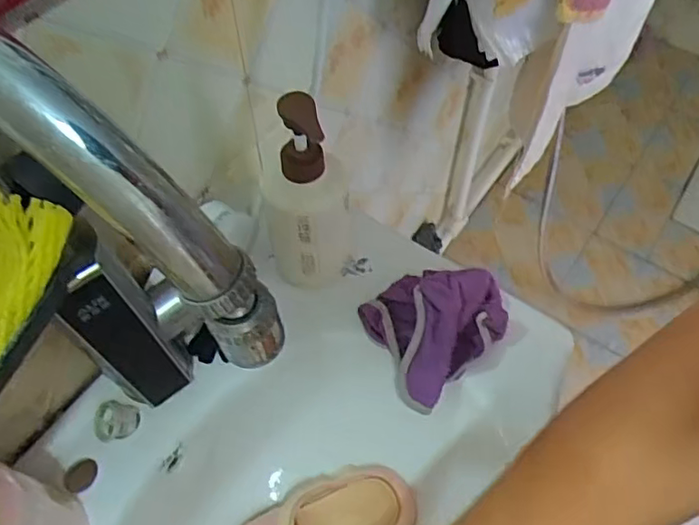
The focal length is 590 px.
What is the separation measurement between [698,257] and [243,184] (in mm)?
1412

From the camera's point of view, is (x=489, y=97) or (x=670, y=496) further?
(x=489, y=97)

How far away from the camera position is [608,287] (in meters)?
1.46

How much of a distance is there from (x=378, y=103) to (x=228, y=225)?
1.070ft

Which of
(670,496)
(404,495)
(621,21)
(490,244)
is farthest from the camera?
(490,244)

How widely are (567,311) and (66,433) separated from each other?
1.21 metres

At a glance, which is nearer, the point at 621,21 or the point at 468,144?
the point at 621,21

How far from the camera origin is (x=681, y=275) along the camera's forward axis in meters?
1.51

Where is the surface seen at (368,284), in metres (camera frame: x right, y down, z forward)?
(0.018, 0.022, 0.586)

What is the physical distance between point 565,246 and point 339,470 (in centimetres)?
121.9

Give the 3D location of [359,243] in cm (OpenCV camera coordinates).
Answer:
(1.0, -1.9, 59.3)

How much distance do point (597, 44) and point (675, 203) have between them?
1177mm

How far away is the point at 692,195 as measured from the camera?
5.743ft

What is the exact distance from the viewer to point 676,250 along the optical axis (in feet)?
5.18

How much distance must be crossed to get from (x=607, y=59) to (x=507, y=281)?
2.661ft

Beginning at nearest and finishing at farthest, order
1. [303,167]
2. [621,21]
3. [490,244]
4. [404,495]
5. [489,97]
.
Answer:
1. [303,167]
2. [404,495]
3. [621,21]
4. [489,97]
5. [490,244]

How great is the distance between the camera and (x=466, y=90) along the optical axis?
3.435ft

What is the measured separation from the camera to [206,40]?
449 millimetres

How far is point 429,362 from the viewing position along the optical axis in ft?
1.73

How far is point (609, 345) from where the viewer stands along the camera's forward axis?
1.45 m

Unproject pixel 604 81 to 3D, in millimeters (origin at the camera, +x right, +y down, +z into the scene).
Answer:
(348, -248, 811)

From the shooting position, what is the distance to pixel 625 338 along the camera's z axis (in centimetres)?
143.3

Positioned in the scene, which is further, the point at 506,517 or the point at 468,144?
the point at 468,144
